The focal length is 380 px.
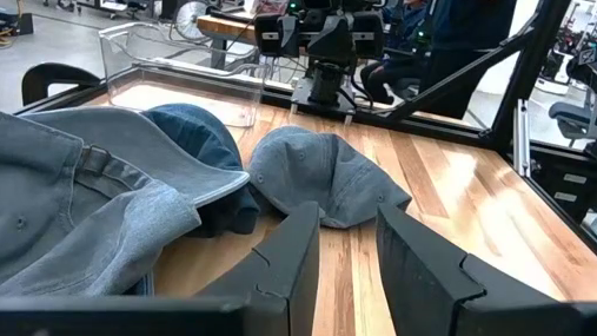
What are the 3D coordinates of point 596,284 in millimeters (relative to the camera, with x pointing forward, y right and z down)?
(394, 323, 127)

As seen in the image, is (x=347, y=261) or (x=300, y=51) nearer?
(x=347, y=261)

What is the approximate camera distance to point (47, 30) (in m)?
4.33

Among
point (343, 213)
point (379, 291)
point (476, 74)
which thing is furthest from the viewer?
point (476, 74)

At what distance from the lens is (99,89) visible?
0.63m

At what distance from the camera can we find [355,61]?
2.318 ft

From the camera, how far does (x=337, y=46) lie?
1.757 ft

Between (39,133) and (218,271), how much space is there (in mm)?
175

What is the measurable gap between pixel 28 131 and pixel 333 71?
527 mm

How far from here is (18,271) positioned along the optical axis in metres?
0.27

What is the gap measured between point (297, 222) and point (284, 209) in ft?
0.99

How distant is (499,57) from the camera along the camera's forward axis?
684 millimetres

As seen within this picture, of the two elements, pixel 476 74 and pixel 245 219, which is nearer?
pixel 245 219

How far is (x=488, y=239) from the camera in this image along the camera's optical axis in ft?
1.46

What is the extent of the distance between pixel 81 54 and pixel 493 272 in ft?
14.44

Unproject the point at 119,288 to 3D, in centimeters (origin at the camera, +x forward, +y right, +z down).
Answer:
(23.6, -10.7, 7.2)

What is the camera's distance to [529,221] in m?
0.50

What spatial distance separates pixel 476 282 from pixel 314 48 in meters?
0.49

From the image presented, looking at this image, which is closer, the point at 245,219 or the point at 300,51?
the point at 245,219

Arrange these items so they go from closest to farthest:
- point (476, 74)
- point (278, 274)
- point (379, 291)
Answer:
1. point (278, 274)
2. point (379, 291)
3. point (476, 74)

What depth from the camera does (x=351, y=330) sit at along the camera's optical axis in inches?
11.62

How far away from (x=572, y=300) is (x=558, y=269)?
5.2 centimetres

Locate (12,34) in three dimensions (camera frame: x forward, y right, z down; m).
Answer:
(3.820, -2.787, -1.303)
